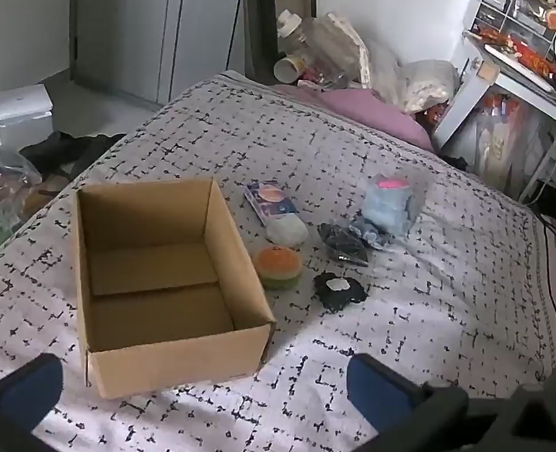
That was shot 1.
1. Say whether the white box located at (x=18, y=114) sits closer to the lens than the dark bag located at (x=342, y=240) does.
No.
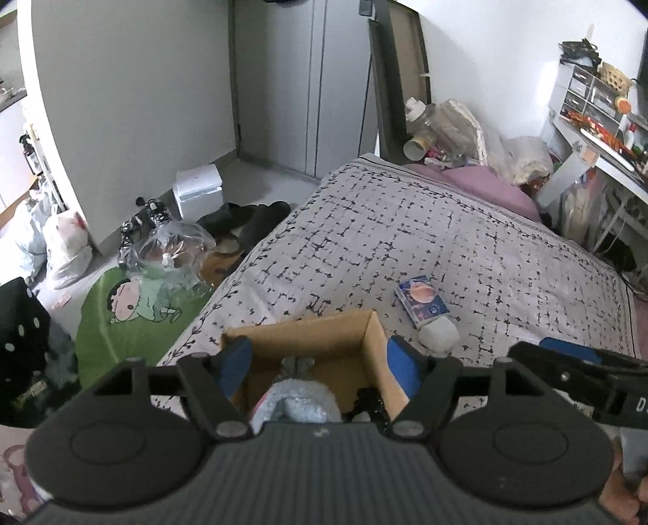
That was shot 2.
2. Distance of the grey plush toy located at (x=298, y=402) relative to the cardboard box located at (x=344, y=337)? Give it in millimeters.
Approximately 96 mm.
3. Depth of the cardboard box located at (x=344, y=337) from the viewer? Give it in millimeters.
Approximately 315 mm.
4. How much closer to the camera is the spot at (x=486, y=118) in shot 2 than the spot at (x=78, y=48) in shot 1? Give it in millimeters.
713 mm.
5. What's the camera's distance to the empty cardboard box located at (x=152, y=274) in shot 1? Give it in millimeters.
Approximately 470 mm.
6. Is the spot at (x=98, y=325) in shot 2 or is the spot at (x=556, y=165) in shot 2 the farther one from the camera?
The spot at (x=98, y=325) in shot 2.
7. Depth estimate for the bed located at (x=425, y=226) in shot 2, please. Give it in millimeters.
Approximately 521 mm.
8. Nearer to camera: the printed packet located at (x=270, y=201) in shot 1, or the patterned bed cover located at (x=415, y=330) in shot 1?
The patterned bed cover.
